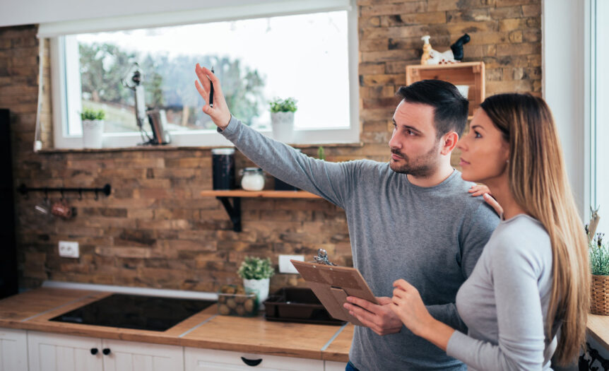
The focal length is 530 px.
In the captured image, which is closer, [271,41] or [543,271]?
[543,271]

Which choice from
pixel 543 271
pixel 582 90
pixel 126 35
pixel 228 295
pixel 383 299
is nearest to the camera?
pixel 543 271

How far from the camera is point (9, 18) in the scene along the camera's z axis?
3.03m

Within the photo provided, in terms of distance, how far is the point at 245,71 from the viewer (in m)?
2.90

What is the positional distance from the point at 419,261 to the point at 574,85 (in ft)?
4.07

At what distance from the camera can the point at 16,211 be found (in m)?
3.26

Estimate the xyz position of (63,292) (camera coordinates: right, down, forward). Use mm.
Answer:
(-1392, 622, 3084)

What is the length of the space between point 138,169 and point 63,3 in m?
0.99

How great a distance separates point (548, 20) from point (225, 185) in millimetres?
1657

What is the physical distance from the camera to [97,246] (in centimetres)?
312

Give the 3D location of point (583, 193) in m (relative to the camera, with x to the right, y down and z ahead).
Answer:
(1.14, 0.03, 2.18)

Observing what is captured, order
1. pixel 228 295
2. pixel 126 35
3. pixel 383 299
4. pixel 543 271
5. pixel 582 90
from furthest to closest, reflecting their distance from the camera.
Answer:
pixel 126 35 → pixel 228 295 → pixel 582 90 → pixel 383 299 → pixel 543 271

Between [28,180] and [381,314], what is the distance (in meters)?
2.62

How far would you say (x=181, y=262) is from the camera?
296cm

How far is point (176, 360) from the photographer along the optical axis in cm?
236

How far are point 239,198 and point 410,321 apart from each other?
1.67 meters

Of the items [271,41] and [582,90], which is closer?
[582,90]

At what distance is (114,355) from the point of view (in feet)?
8.10

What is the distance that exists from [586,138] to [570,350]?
1.25 metres

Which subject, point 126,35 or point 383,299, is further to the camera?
point 126,35

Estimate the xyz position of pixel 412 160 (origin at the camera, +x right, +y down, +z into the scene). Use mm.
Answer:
(308, -73, 1525)

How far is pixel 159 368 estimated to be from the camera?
7.86 feet

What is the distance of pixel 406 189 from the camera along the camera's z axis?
160 centimetres
